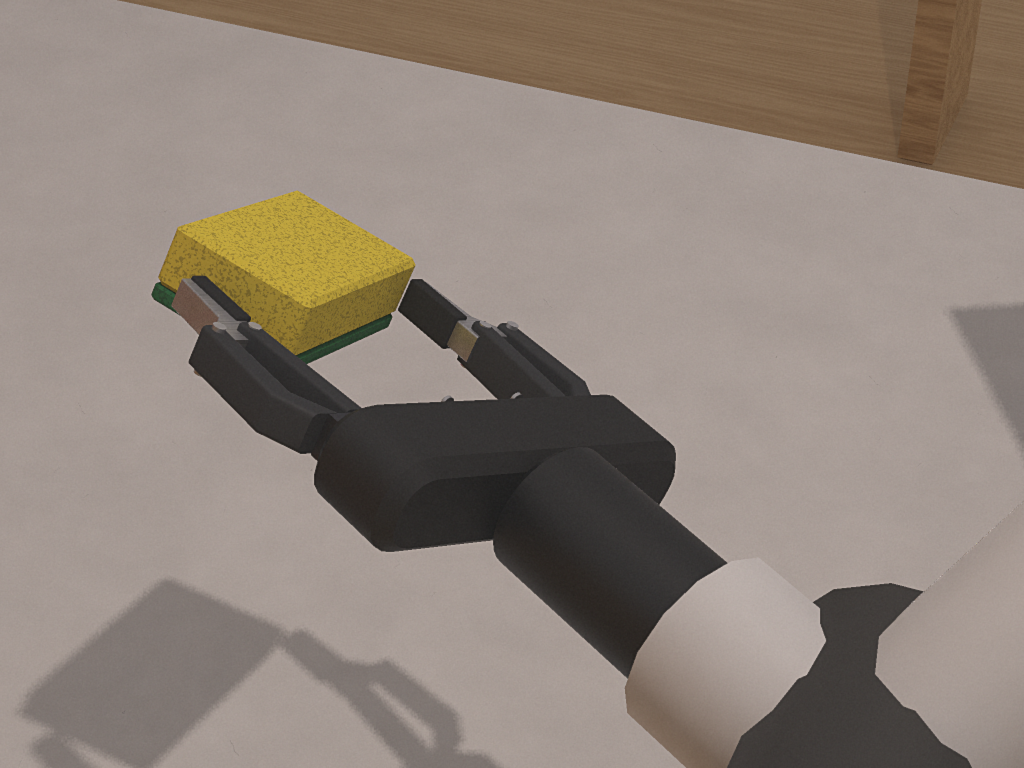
### Is the sponge at column 293, row 272 at less than 600 mm from the camera? (yes/no)
no

### What's the camera's distance to the surface at column 65, row 314, in millimetres? Digits only.
1208

### Which has the larger distance to the camera, the surface at column 553, row 410 or the surface at column 574, row 214?
surface at column 574, row 214

### Check if the surface at column 118, row 381 is closer to camera than the surface at column 515, row 411. (yes/no)
no

### Need depth of the surface at column 637, row 357 from the camera. (Unit: millimetres) Digits only.
1184

### How far does the surface at column 613, row 536 lie from the point of view of this shot, in millimetres? Digits only.
680

### The sponge at column 293, row 272 to the surface at column 574, row 214, how far, in millimetres? Digits only.
551

